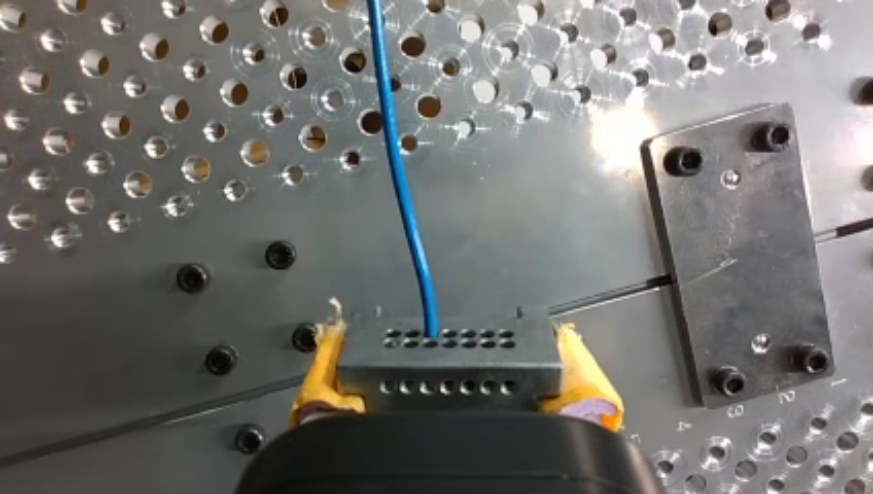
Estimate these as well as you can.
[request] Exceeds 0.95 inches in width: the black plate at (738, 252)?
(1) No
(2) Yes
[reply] 2
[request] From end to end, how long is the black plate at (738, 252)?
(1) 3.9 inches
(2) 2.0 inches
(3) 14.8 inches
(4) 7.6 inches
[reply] 1
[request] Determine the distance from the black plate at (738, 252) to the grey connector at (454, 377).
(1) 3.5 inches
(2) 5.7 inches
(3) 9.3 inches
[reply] 2
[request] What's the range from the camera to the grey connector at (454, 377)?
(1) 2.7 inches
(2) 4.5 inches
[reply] 2
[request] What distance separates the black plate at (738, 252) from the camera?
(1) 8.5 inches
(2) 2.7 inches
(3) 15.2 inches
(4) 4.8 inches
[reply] 1
